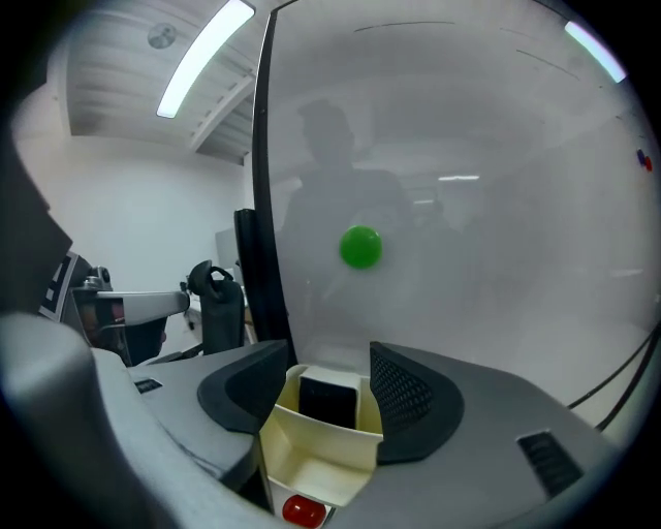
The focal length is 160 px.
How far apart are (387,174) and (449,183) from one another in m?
0.042

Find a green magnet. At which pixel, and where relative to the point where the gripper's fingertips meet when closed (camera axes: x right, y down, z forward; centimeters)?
(362, 249), offset (2.7, -6.2, -0.6)

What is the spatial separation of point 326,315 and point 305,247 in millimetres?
60

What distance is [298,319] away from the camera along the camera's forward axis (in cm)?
13.9

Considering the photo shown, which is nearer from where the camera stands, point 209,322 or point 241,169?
point 209,322

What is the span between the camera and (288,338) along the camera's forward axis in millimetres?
146

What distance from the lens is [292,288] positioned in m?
0.136

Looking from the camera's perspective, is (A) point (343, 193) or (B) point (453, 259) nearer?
(B) point (453, 259)

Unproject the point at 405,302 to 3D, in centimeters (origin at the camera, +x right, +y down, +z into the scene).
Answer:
(5.2, 2.8, 10.3)

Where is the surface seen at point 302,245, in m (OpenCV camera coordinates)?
(-0.024, -0.014, 0.126)

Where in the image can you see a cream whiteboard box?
(309,456)

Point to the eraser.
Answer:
(329, 399)

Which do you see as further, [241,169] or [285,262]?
[241,169]

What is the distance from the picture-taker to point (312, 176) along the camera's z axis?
0.115 meters

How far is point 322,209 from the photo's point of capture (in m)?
0.116

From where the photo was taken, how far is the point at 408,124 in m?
0.083

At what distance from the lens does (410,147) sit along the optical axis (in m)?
0.086

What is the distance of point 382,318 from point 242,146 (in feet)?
10.162

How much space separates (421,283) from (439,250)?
0.025 metres

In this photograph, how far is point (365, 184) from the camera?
0.334 ft
